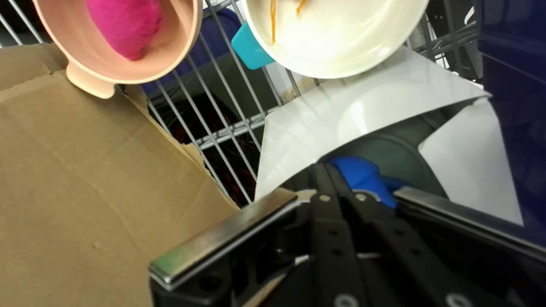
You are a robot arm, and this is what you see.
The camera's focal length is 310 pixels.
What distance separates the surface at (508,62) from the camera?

22.1 cm

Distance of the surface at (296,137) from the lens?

22.8 cm

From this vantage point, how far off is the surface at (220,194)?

35.0 cm

